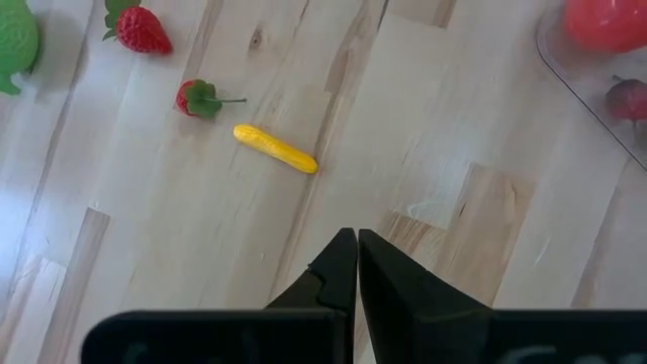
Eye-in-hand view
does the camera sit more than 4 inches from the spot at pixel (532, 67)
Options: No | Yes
Yes
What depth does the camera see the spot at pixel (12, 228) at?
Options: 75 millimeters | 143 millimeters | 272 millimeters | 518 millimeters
272 millimeters
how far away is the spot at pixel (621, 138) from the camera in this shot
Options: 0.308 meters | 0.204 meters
0.204 meters
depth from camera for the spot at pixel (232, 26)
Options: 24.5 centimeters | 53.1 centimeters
24.5 centimeters
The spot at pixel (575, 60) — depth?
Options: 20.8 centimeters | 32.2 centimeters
20.8 centimeters
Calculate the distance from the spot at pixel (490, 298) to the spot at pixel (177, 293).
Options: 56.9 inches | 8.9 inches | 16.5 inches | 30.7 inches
8.9 inches
